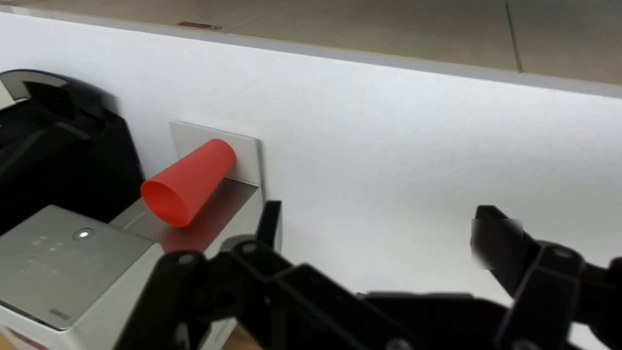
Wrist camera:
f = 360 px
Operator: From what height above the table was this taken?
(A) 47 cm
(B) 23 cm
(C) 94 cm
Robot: A
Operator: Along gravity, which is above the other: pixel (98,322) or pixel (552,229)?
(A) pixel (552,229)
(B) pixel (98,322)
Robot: B
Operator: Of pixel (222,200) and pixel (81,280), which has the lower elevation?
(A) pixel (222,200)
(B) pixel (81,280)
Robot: A
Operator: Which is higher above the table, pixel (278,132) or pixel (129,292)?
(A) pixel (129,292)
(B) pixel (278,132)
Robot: A
